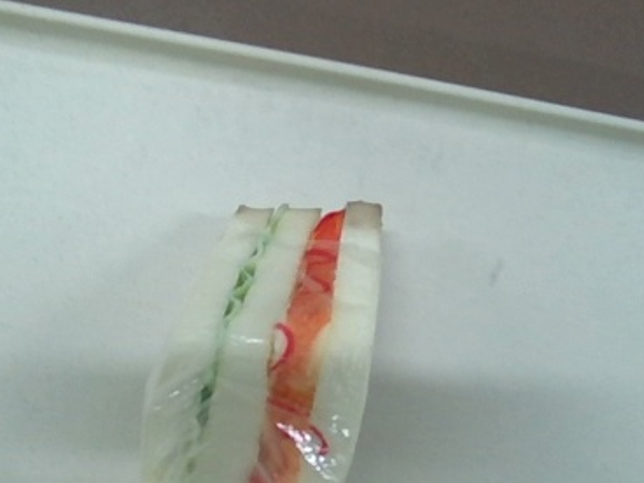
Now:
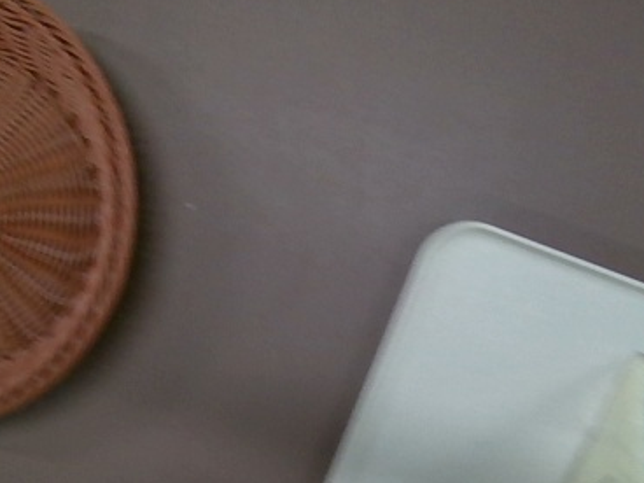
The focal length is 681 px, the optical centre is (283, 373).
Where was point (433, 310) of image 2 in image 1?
out of view
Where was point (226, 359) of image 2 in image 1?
out of view
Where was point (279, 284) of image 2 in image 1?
out of view
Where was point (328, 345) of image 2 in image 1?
out of view
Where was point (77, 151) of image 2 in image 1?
out of view
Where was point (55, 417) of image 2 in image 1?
out of view
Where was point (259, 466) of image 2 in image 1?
out of view
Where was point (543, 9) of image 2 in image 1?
out of view
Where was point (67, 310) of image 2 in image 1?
out of view
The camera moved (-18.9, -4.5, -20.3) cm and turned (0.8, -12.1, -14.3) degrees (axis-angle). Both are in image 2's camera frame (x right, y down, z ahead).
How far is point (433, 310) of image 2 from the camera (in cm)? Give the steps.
In image 1: out of view, so can't triangulate
Depth by eye ~ 44.0 cm
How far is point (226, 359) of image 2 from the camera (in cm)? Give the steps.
In image 1: out of view, so can't triangulate
Depth by eye ~ 46.7 cm
